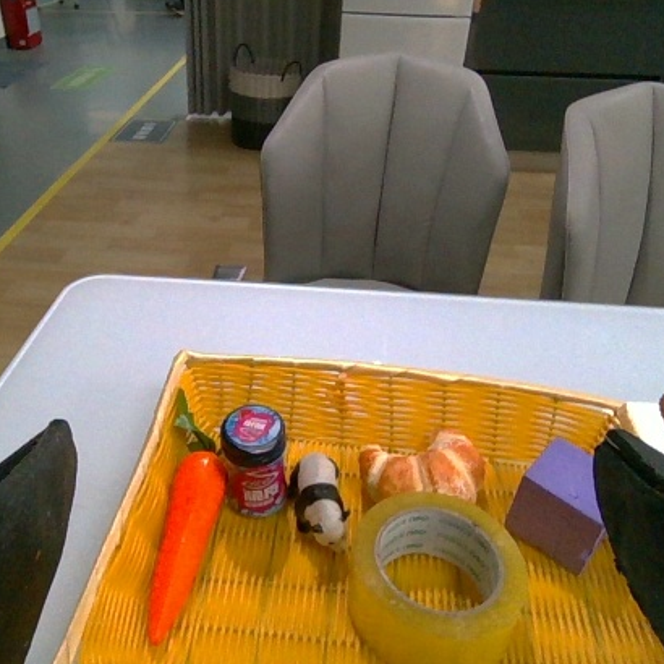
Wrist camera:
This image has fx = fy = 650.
the tape seen at 426,643 relative to the jaws, all three axes please
Roughly is fine. Write numbers in words. Answer: right by eighty-two millimetres, then down by two hundred eighty-two millimetres, then forward by one hundred forty-eight millimetres
on the wrist cam picture how far up or down is the yellow tray seen at 264,622 from where the fingers aim
Roughly is fine. Write numbers in words. Answer: down by three hundred seventeen millimetres
I'd like the distance from the camera to the yellow tray seen at 264,622. Roughly is fine. Write numbers in words. Answer: four hundred twenty millimetres
What lateral offset separates the yellow tray seen at 264,622 from the gripper's fingertips? Roughly is fine. Write numbers in words. Answer: left by eleven millimetres
